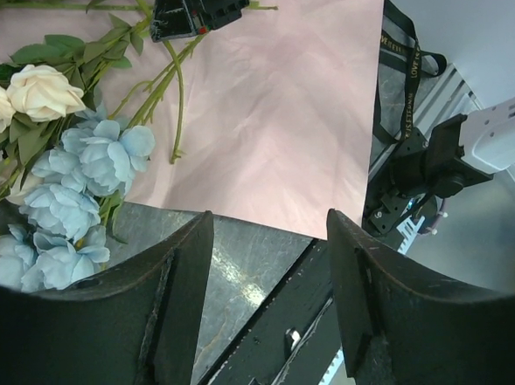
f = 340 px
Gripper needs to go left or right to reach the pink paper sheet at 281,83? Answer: right
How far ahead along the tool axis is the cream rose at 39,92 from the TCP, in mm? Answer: 132mm
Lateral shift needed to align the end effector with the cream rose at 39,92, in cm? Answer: left by 17cm
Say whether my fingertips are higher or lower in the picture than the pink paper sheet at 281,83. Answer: lower
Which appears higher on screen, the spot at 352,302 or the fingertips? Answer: the fingertips
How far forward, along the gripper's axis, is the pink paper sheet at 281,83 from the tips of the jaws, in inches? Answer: 12in
